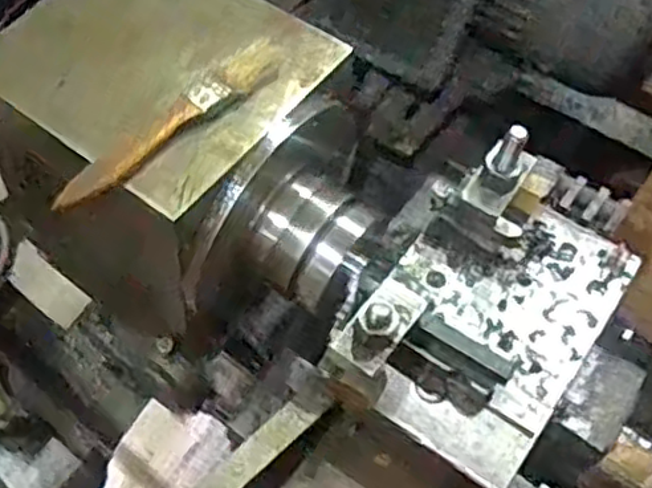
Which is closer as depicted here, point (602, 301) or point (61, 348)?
point (602, 301)

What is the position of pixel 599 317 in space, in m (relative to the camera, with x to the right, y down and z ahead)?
(0.154, 0.041, 0.485)

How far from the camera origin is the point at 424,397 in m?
0.45

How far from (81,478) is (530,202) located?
43.8 cm

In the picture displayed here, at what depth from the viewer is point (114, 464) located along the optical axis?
61.7 cm

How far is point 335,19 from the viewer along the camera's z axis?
654 millimetres

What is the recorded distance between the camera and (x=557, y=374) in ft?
1.52

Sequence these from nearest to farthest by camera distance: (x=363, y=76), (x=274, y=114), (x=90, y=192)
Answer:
1. (x=90, y=192)
2. (x=274, y=114)
3. (x=363, y=76)

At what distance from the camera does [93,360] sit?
0.66m

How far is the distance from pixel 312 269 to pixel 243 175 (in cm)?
6.8

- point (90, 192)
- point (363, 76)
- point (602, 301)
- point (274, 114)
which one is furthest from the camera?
point (363, 76)

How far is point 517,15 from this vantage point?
621 millimetres

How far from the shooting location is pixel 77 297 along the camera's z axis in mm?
652

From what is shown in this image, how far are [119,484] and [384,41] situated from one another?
1.359ft

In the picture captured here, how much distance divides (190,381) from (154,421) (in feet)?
0.35

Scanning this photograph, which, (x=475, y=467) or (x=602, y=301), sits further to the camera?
(x=602, y=301)

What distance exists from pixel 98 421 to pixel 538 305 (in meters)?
0.38

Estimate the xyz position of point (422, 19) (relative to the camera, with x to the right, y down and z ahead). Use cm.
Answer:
(7.3, -17.4, 61.1)

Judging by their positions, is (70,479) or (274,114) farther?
(70,479)

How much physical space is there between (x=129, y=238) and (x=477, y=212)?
299mm

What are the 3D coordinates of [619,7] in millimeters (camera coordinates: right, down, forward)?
(214, -176, 607)

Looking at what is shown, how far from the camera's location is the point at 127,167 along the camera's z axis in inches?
15.15

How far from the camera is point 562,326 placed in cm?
47.8
